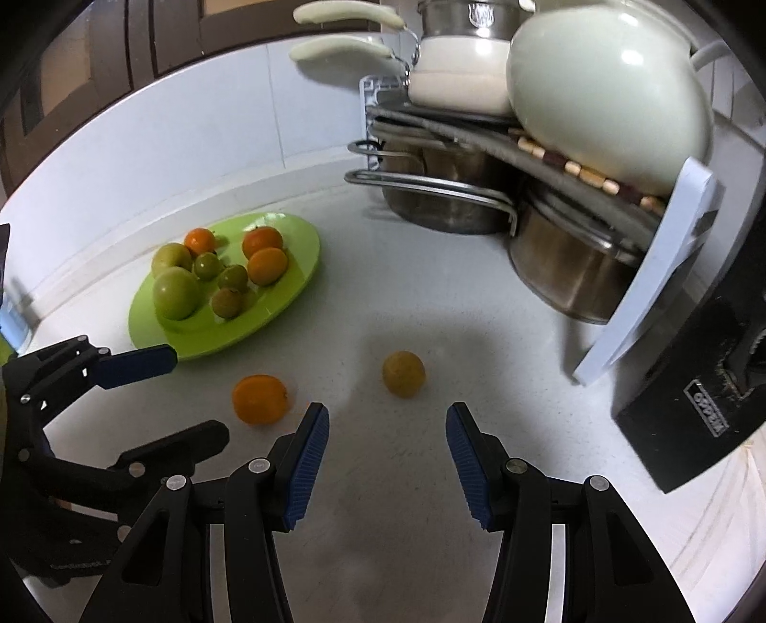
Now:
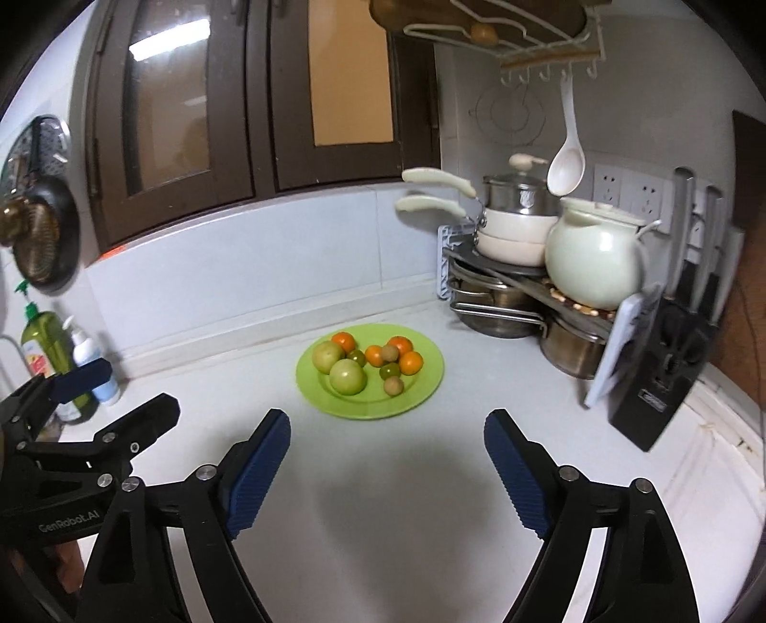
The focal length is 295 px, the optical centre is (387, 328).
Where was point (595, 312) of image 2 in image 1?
[612, 185]
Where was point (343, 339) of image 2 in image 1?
[195, 238]
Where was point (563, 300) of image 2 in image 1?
[542, 155]
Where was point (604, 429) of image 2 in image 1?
[604, 430]
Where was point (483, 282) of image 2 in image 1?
[411, 139]
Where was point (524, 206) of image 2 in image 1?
[478, 26]
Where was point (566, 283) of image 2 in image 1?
[550, 118]
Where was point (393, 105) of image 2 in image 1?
out of view
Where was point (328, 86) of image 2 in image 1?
out of view
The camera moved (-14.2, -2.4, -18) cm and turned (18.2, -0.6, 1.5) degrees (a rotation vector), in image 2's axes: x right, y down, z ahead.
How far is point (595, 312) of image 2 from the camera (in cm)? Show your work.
Same point in image 1: (612, 185)
Lens distortion: too large to triangulate
Estimated depth ≈ 31.7 cm
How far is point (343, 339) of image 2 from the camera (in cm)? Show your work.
Same point in image 1: (195, 238)
Lens distortion: too large to triangulate
Estimated depth ≈ 46.6 cm
